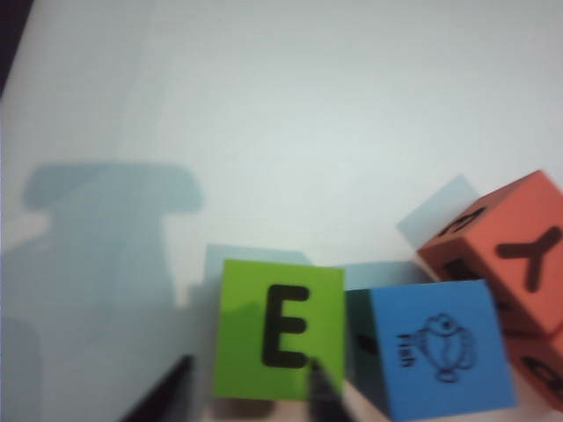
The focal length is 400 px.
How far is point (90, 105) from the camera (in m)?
0.225
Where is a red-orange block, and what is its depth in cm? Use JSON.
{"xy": [505, 241], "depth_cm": 16.9}
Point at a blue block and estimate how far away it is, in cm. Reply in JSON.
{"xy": [441, 362], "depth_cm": 15.6}
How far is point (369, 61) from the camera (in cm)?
24.4
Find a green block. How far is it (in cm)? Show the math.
Position in the image: (300, 298)
Edge pixels: (277, 398), (287, 264)
Size in pixels = √((287 − 277)² + (398 − 264)²) = 134 px
Actual size ≈ 5.0 cm
Distance = focal length × actual size ÷ size in pixels = 400 × 5.0 ÷ 134 = 14.9 cm
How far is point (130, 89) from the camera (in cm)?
22.9
